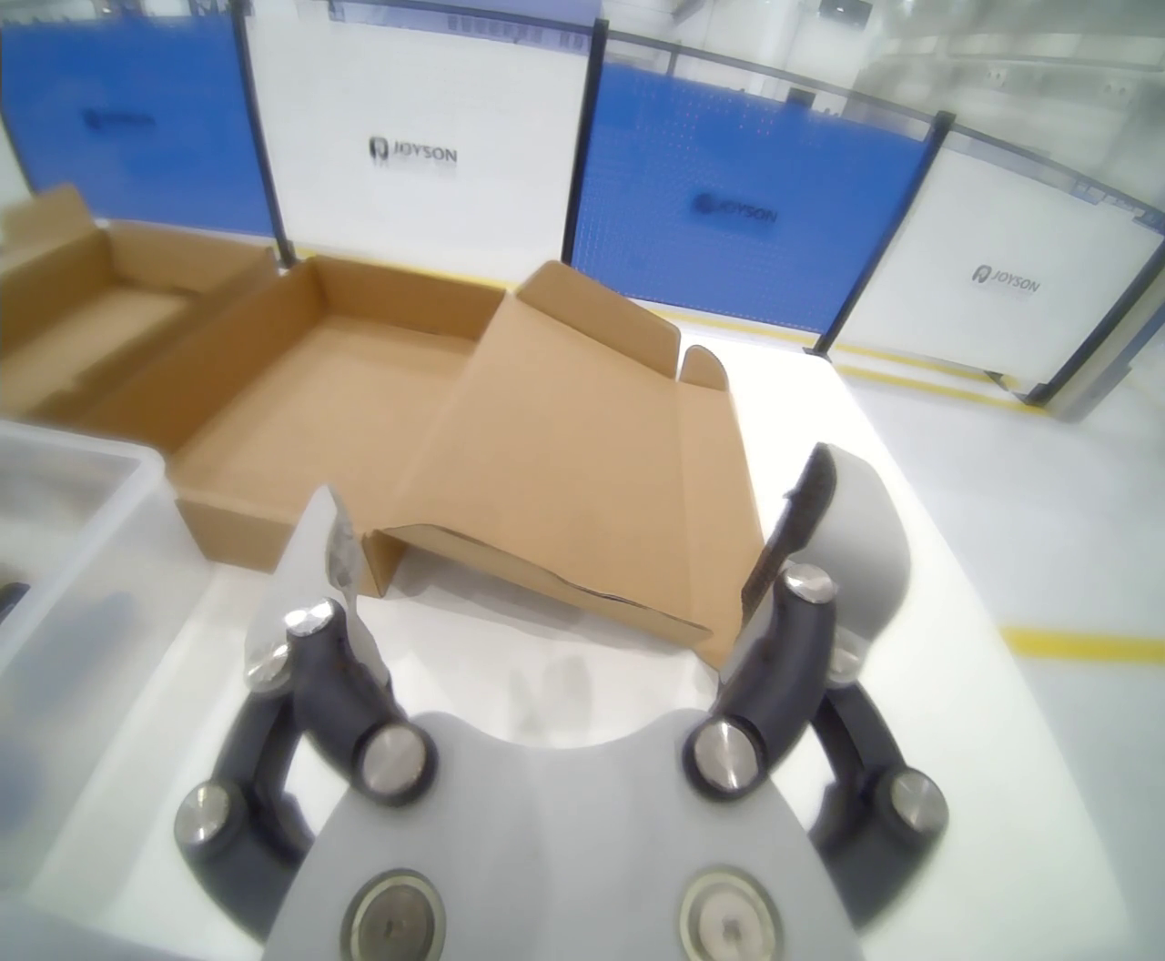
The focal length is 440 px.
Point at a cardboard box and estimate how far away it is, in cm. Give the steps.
Pixel: (528, 435)
Edge pixels: (153, 362), (750, 488)
Apparent size = √((750 - 153)² + (488 - 362)²) = 610 px
True size ≈ 48.7 cm
Depth = focal length × true size / apparent size = 440 × 48.7 / 610 = 35.1 cm
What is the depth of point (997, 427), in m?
2.382
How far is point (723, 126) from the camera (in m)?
1.840
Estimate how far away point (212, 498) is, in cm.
23.2
